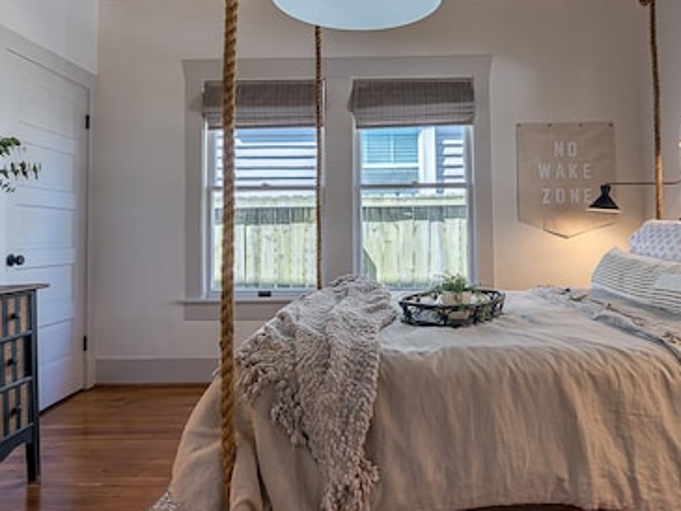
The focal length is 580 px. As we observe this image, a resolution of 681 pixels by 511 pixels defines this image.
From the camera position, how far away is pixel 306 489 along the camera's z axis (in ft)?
4.68

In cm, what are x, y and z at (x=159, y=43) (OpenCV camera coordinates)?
(-127, -152, 413)

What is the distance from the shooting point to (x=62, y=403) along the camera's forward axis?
392 cm

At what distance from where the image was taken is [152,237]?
13.8ft

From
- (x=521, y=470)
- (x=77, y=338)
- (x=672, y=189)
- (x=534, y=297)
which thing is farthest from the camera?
(x=77, y=338)

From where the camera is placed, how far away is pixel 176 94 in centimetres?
415

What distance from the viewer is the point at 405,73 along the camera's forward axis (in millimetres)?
3975

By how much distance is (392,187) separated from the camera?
13.4 feet

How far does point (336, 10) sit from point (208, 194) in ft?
7.85

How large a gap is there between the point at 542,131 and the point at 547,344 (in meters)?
2.75

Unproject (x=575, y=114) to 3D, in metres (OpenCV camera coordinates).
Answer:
(1.67, -1.00, 3.89)

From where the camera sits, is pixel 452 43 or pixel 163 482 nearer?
pixel 163 482

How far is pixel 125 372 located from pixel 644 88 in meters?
4.13

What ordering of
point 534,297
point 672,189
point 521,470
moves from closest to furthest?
point 521,470
point 534,297
point 672,189

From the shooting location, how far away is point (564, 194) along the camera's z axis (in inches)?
154

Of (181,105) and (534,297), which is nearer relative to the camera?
(534,297)

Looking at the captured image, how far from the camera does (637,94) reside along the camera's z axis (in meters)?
3.83

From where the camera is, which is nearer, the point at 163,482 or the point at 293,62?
the point at 163,482

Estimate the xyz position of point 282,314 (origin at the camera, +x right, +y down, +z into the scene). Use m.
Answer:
(-0.18, 0.18, 1.89)

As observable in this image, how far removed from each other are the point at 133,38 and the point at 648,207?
384cm

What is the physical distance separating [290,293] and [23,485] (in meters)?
1.91

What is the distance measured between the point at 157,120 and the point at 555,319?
3236 mm

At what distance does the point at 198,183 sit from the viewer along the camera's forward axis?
4.17 m
